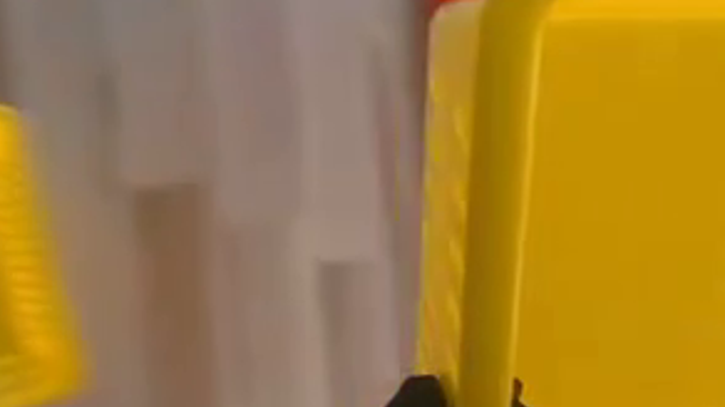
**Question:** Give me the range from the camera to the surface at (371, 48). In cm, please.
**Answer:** about 44.7 centimetres

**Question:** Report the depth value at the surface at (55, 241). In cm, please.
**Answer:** about 36.3 centimetres

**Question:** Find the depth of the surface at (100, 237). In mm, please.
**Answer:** about 373 millimetres

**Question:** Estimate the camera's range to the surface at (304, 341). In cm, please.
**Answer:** about 41.7 centimetres

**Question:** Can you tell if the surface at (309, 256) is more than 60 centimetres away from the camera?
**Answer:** no

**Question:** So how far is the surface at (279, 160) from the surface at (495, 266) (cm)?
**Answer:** about 34.8 centimetres

